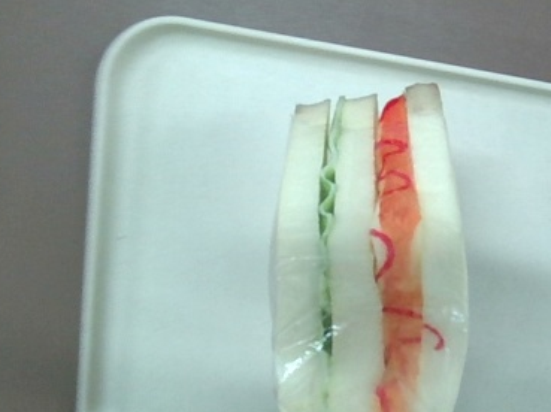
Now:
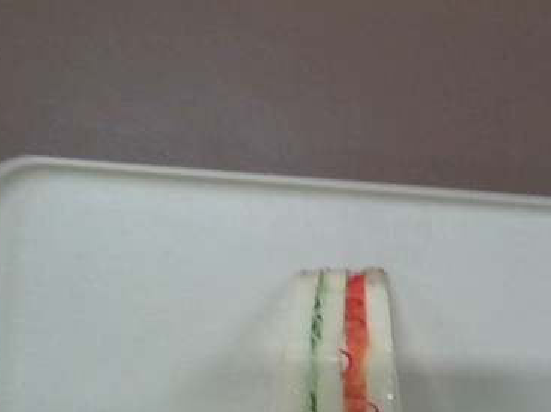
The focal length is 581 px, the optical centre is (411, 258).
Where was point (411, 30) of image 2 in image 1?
out of view
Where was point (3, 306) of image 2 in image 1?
[136, 183]
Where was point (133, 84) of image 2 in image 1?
out of view
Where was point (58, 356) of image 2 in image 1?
[190, 242]
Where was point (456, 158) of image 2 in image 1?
out of view
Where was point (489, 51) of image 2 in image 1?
out of view
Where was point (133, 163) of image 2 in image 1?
[278, 34]
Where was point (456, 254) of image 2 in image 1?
out of view
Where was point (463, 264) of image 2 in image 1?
out of view
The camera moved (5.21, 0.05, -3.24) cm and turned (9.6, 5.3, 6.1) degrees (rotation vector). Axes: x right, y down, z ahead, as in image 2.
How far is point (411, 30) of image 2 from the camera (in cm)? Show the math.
Same point in image 1: out of view, so can't triangulate
Depth ≈ 32.4 cm
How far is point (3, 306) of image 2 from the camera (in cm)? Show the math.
Same point in image 1: (136, 183)
Lens distortion: small
Without the rotation = (136, 183) rotated by (-9.6, -5.3, -6.1) degrees = (67, 313)
Shift in x = 67 - 3 = 64 px
Pixels from centre = 67 - 411 = -344 px
Depth = (focal length · move right - pixels from centre · move ahead) / shift = (581 · 5.21 - (-344) · (-3.24)) / 64 = (3027.01 - 1114.56) / 64 = 1912.45 / 64 = 29.9 cm
